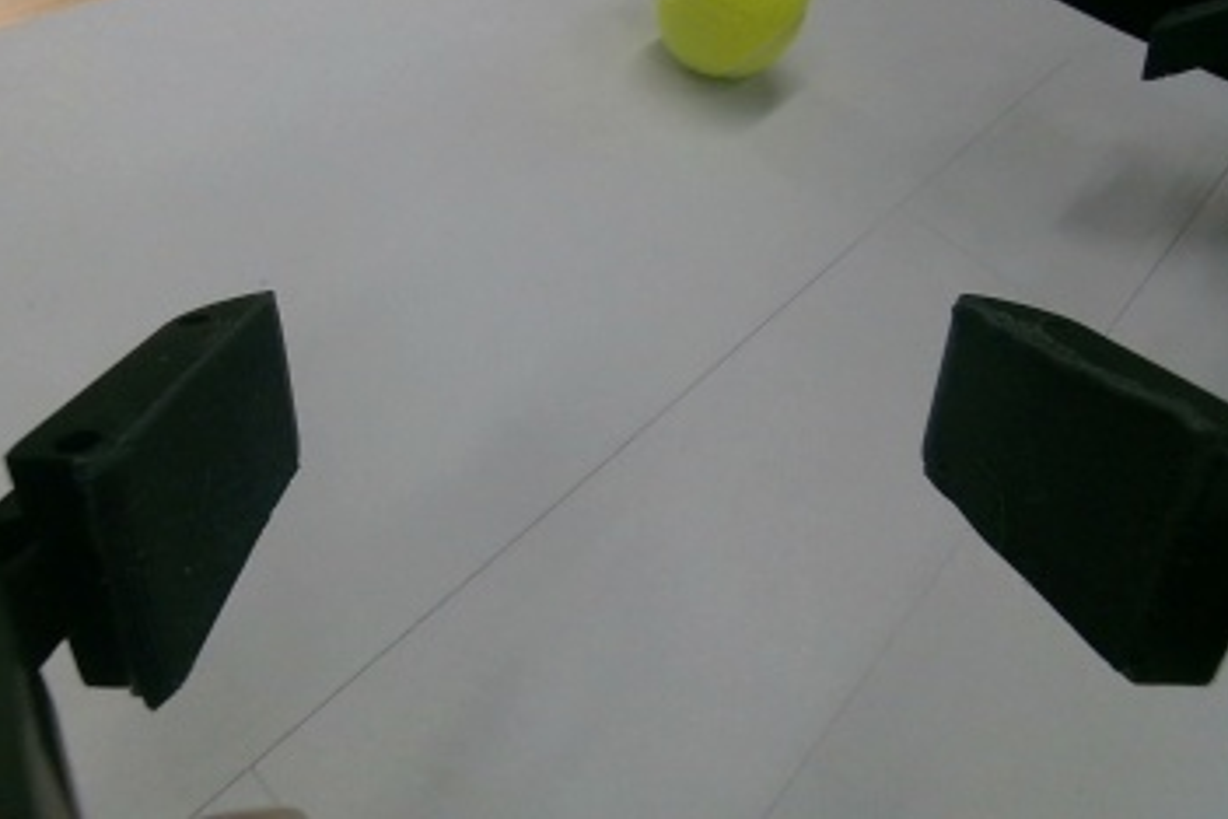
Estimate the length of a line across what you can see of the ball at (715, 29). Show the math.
Actual span ≈ 5.9 cm
Edges: (659, 29), (799, 29)
Span in the image = 799 − 659 = 140 px
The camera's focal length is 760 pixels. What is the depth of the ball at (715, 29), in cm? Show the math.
Depth = focal length × actual span ÷ span in the image = 760 × 5.9 ÷ 140 = 32.0 cm
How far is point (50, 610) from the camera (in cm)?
6.7
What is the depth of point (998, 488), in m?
0.086
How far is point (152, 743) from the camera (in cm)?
16.6
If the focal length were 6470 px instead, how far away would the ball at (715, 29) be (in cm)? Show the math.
Depth = focal length × actual span ÷ span in the image = 6470 × 5.9 ÷ 140 = 272.7 cm
